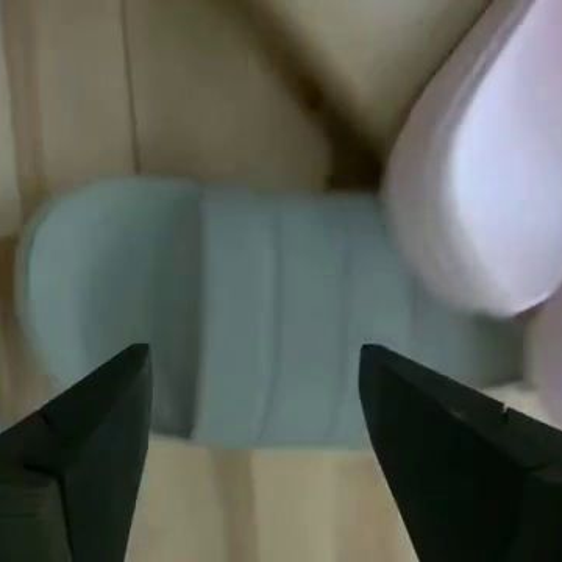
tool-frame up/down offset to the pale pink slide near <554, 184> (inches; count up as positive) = 0.9
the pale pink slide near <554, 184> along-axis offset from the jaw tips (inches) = 3.4
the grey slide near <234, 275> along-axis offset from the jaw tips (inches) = 2.6
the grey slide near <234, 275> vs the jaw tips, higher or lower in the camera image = higher
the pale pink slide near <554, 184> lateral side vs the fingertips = right
